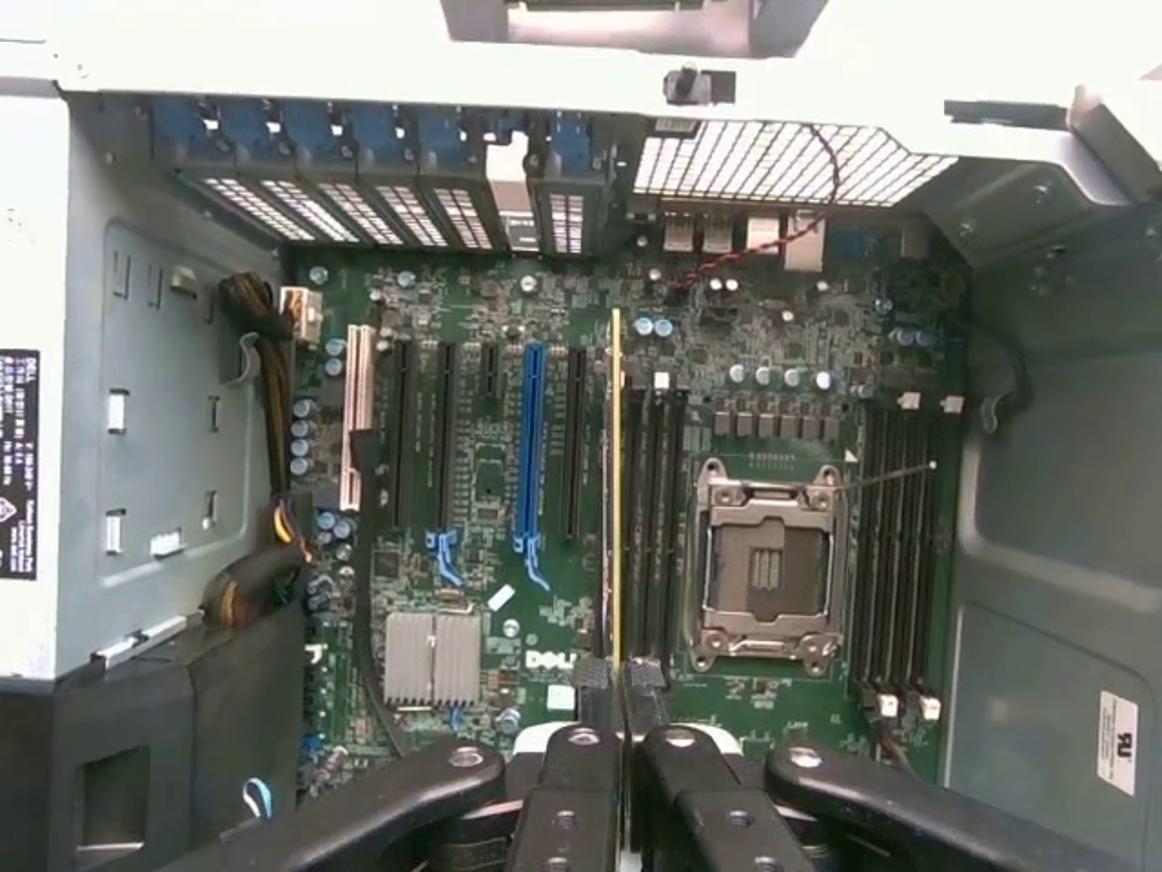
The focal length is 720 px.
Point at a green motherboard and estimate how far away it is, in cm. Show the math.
Location: (772, 373)
Opposite edges: (318, 515), (954, 510)
Apparent span = √((954 - 318)² + (515 - 510)²) = 636 px
Real span ≈ 30.5 cm
Distance = focal length · real span / apparent span = 720 · 30.5 / 636 = 34.5 cm
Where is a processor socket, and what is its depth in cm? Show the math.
Location: (765, 585)
Opposite edges: (762, 656), (770, 483)
Apparent span = √((770 - 762)² + (656 - 483)²) = 173 px
Real span ≈ 8.3 cm
Distance = focal length · real span / apparent span = 720 · 8.3 / 173 = 34.5 cm
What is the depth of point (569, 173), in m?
0.233
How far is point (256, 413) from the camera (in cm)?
32.2
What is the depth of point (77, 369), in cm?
20.3
